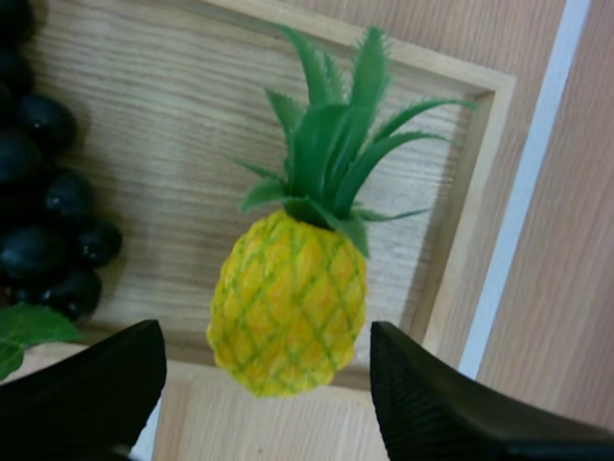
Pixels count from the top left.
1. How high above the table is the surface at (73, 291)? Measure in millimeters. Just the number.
42
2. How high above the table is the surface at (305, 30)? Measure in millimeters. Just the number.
23
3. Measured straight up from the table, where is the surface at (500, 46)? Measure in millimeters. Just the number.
0
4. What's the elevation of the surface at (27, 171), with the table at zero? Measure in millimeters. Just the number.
45
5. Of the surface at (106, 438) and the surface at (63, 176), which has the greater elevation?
surface at (106, 438)
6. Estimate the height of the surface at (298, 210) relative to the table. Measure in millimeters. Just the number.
51
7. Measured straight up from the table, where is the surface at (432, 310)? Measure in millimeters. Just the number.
23
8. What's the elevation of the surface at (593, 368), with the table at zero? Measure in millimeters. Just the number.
0
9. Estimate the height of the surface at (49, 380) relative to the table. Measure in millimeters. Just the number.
107
